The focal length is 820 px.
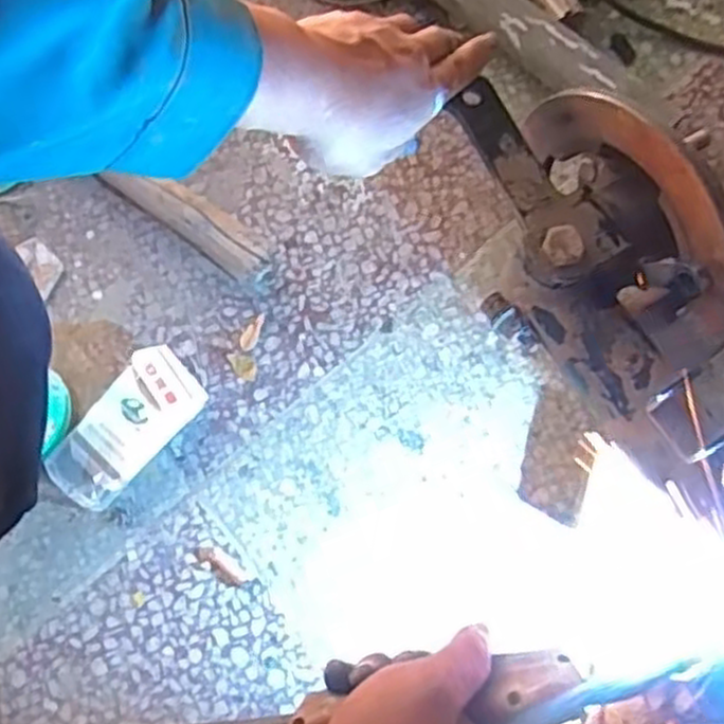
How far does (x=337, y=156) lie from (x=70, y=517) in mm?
362

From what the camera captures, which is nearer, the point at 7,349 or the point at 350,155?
the point at 7,349

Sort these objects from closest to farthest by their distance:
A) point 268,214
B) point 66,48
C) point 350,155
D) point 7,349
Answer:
point 66,48 → point 7,349 → point 350,155 → point 268,214

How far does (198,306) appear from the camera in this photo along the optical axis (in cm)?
67.5

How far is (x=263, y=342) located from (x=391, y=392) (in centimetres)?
11.2

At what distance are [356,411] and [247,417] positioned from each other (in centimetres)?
8.6

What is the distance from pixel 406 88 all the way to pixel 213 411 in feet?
1.017

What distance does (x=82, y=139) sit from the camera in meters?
0.334

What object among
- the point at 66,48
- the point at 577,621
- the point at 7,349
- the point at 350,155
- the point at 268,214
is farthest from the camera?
the point at 268,214

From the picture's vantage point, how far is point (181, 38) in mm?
335

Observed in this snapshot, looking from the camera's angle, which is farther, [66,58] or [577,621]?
[577,621]

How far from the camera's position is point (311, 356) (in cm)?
66.0

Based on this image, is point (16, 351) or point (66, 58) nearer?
point (66, 58)

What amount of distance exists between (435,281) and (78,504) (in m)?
0.330

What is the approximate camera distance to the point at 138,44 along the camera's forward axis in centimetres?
31.5

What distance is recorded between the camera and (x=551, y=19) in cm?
68.7

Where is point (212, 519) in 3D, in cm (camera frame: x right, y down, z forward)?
(-11.4, 11.8, 63.1)

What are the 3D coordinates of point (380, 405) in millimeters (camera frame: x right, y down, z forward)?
(14, 34, 649)

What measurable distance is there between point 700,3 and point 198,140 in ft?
1.902

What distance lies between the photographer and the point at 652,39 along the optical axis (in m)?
0.732

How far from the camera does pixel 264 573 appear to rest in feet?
2.026

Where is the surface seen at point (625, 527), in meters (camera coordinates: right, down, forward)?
(0.188, 0.118, 0.600)

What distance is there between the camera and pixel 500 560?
613mm
